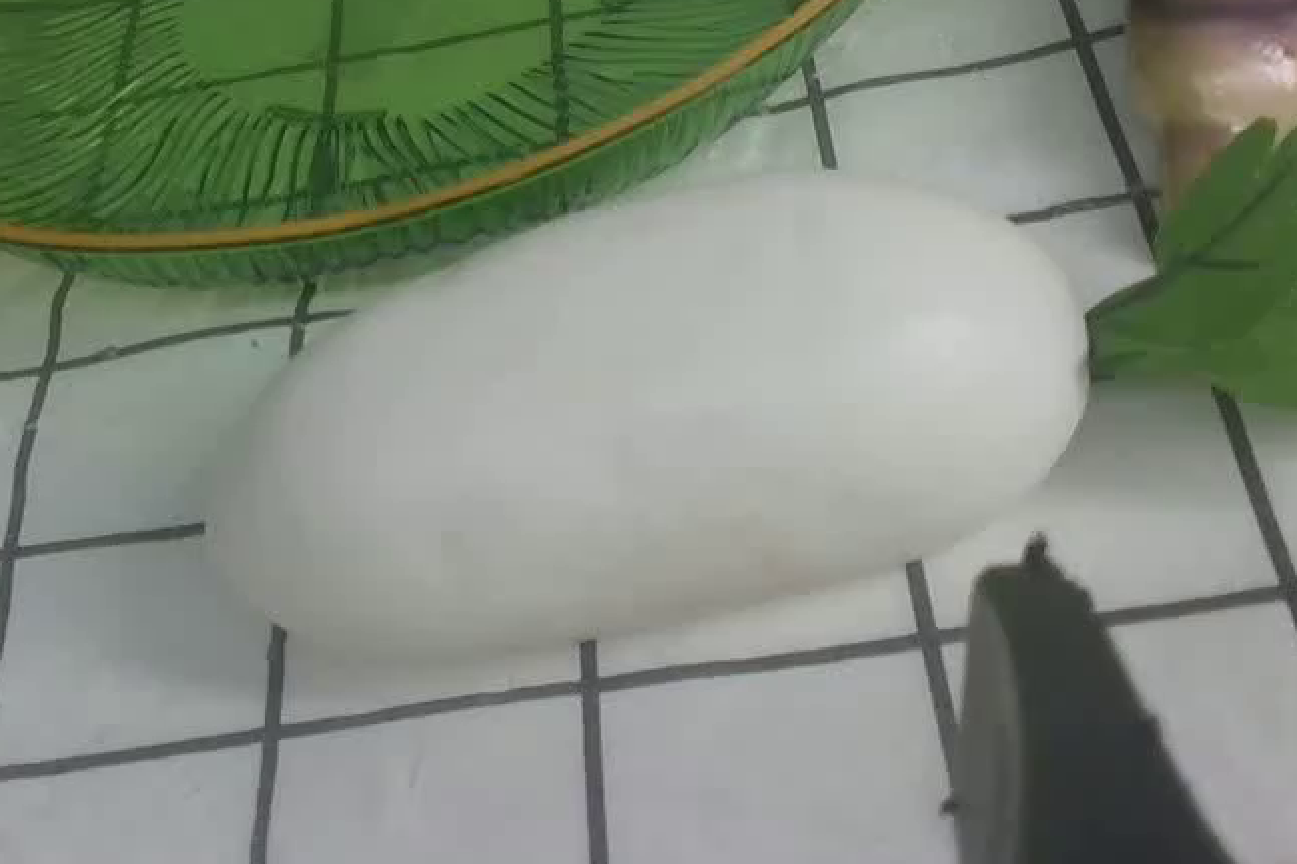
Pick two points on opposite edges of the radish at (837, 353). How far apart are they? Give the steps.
Actual size: about 5.5 cm
Opposite edges: (795, 175), (888, 569)
Size in the image = sqrt((888 - 795)^2 + (569 - 175)^2) = 405 px
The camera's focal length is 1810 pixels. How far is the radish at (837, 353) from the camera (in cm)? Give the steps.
Depth = focal length * actual size / size in the image = 1810 * 5.5 / 405 = 24.6 cm
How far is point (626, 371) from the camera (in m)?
0.23
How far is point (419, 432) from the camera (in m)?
0.24
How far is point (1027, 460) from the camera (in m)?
0.24
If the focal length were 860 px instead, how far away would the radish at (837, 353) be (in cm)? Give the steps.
Depth = focal length * actual size / size in the image = 860 * 5.5 / 405 = 11.7 cm
